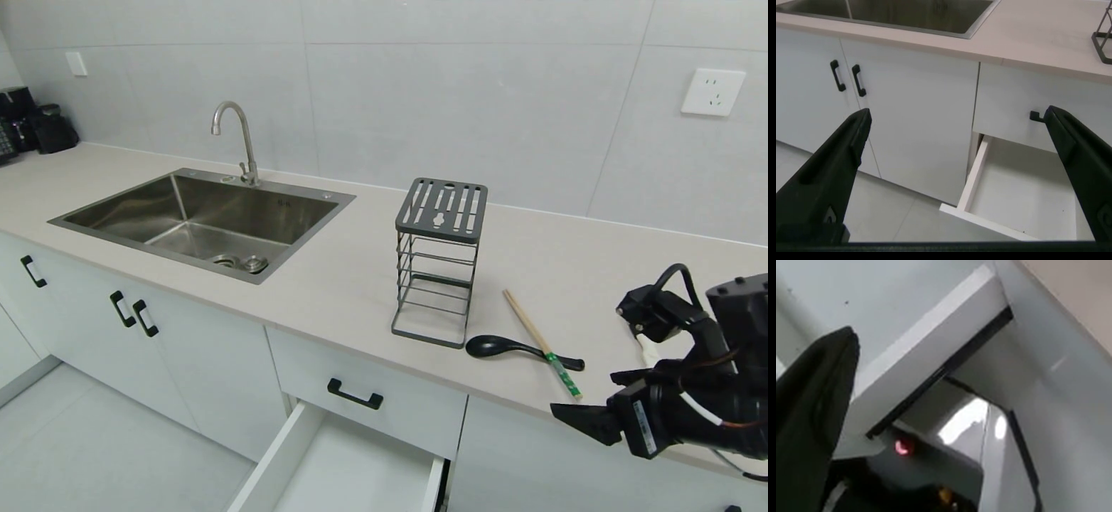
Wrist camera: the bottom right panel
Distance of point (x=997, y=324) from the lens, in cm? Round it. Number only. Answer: 67
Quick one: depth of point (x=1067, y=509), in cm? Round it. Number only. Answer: 94
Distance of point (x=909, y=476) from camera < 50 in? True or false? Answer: true
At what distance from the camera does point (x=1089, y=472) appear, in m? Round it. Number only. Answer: 0.93
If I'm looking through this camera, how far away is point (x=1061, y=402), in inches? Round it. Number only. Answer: 37
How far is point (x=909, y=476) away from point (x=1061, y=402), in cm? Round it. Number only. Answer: 32
